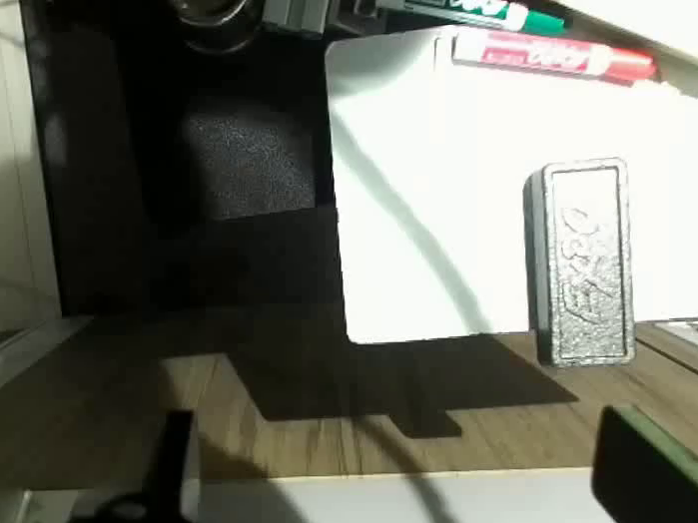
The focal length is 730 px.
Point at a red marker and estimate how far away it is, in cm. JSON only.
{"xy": [549, 53], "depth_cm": 45.2}
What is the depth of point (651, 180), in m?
0.468
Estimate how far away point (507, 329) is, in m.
0.494
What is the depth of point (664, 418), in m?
0.759
